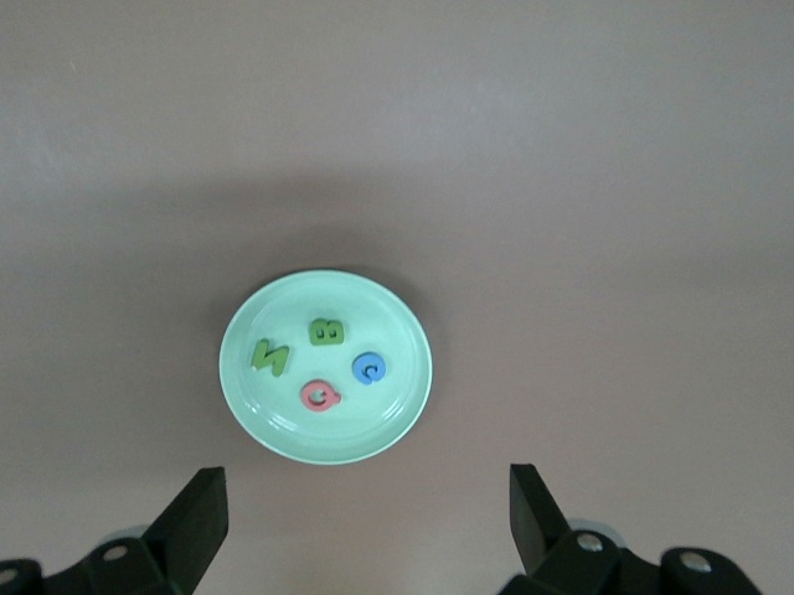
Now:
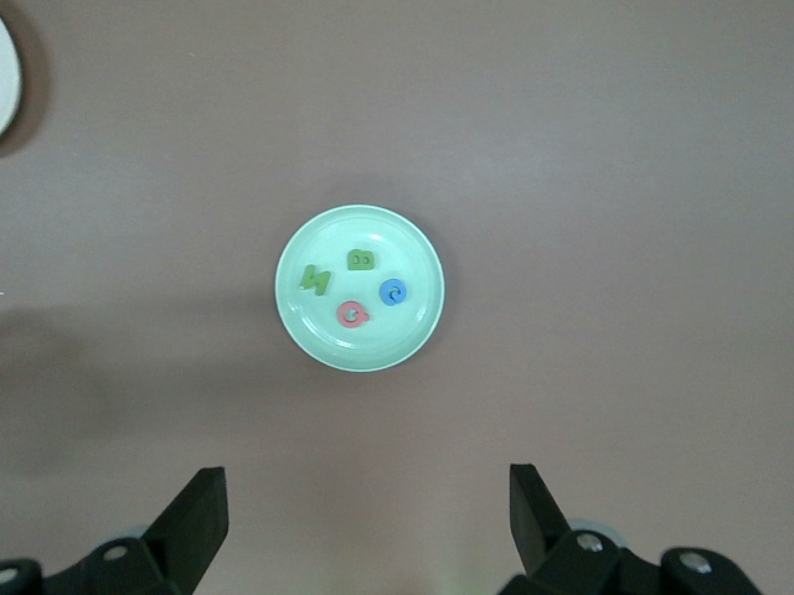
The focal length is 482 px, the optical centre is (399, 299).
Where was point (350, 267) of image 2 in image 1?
[313, 340]
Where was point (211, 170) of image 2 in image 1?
[118, 227]
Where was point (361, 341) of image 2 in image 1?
[335, 427]
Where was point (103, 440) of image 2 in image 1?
[28, 549]
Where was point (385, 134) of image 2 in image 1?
[347, 171]
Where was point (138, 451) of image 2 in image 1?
[74, 557]
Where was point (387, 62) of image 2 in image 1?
[345, 72]
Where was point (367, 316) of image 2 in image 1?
[339, 397]
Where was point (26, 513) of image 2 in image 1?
out of view
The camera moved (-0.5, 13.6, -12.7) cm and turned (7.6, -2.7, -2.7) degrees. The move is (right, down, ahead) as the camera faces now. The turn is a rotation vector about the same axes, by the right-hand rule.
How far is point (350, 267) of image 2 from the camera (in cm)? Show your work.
Same point in image 1: (313, 340)
Lens distortion: small
Without the rotation = (313, 340) rotated by (-7.6, 2.7, 2.7) degrees = (331, 401)
Parallax in y = 401 − 267 = 134 px
Pixels from centre = 401 − 299 = 102 px
Depth = (focal length × move down − pixels from centre × move ahead) / parallax = (482 × 13.6 − 102 × (-12.7)) / 134 = (6555.2 − (-1295.4)) / 134 = 7850.6 / 134 = 58.6 cm
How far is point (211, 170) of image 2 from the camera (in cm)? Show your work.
Same point in image 1: (118, 227)
Lens distortion: small
Without the rotation = (118, 227) rotated by (-7.6, 2.7, 2.7) degrees = (153, 280)
Parallax in y = 280 − 170 = 110 px
Pixels from centre = 280 − 299 = -19 px
Depth = (focal length × move down − pixels from centre × move ahead) / parallax = (482 × 13.6 − (-19) × (-12.7)) / 110 = (6555.2 − 241.3) / 110 = 6313.9 / 110 = 57.4 cm
